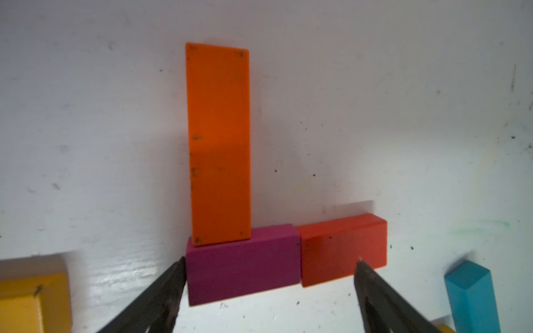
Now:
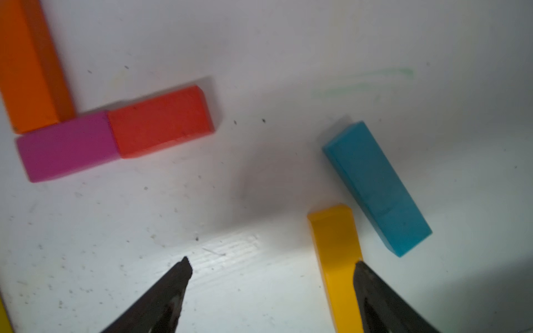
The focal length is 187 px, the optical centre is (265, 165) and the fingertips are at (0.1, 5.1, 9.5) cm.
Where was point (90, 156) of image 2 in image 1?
[271, 283]
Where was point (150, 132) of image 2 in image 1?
[338, 263]
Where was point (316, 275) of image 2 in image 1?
out of view
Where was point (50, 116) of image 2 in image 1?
[244, 232]
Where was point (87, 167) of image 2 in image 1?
[260, 293]
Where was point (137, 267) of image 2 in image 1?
out of view
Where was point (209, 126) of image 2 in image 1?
[385, 260]
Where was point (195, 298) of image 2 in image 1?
out of view
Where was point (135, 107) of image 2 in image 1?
[330, 236]
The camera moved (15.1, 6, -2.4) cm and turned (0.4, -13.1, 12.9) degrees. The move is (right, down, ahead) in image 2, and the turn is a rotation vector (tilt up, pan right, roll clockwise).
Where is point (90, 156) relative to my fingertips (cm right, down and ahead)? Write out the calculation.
Same point in image 1: (271, 283)
Lens distortion: small
Corrected for the turn = (271, 283) rotated by (-0.4, 13.1, -12.9) degrees = (343, 281)
Shift in x = 343 - 90 = 253 px
Pixels from centre = 343 - 265 = 78 px
Depth = (focal length · move right - pixels from centre · move ahead) / shift = (187 · 15.1 - 78 · (-2.4)) / 253 = (2823.7 - (-187.2)) / 253 = 3010.9 / 253 = 11.9 cm
Right of the camera = (x - centre x) · depth / focal length = (90 - 265) · 11.9 / 187 = -11.1 cm
Down from the camera = (y - centre y) · depth / focal length = (156 - 165) · 11.9 / 187 = -0.6 cm
Offset = (right, down, depth) - fingertips = (-11.1, -0.6, 11.9) - (0.1, 5.1, 9.5) = (-11.2, -5.7, 2.4) cm
Between the fingers? no
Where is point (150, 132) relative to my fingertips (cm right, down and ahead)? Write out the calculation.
Same point in image 1: (338, 263)
Lens distortion: small
Corrected for the turn = (338, 263) rotated by (-0.4, 13.1, -12.9) degrees = (418, 252)
Shift in x = 418 - 150 = 268 px
Pixels from centre = 418 - 265 = 153 px
Depth = (focal length · move right - pixels from centre · move ahead) / shift = (187 · 15.1 - 153 · (-2.4)) / 268 = (2823.7 - (-367.2)) / 268 = 3190.9 / 268 = 11.9 cm
Right of the camera = (x - centre x) · depth / focal length = (150 - 265) · 11.9 / 187 = -7.3 cm
Down from the camera = (y - centre y) · depth / focal length = (132 - 165) · 11.9 / 187 = -2.1 cm
Offset = (right, down, depth) - fingertips = (-7.3, -2.1, 11.9) - (0.1, 5.1, 9.5) = (-7.4, -7.2, 2.4) cm
Between the fingers? no
